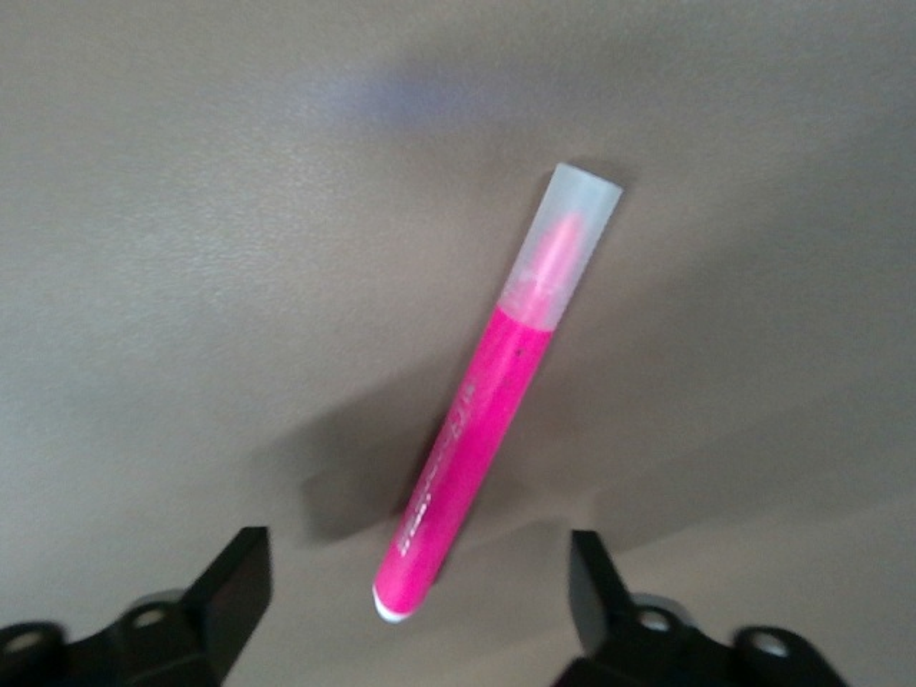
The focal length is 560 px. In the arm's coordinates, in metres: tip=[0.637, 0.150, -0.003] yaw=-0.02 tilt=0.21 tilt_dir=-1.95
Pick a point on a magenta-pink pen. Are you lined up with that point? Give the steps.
Magenta-pink pen: at (577, 206)
Going straight down, the gripper lands at: (425, 547)
Error right in the picture ≈ 0.039 m
Error up in the picture ≈ 0.098 m
Picture right, in the arm's axes = (cos(yaw), sin(yaw)) = (cos(-0.02), sin(-0.02)) = (1.000, -0.020)
Picture up, in the arm's axes = (-sin(yaw), cos(yaw)) = (0.020, 1.000)
Move = error right * picture right + error up * picture up = 0.039 * (1.000, -0.020) + 0.098 * (0.020, 1.000) = (0.041, 0.097) m
Target = tip + move = (0.637, 0.150) + (0.041, 0.097) = (0.678, 0.247) m
Distance to move = sqrt(0.041^2 + 0.097^2) = 0.105 m
Lined up (within 0.02 m)? 0.105 >= 0.02, so no
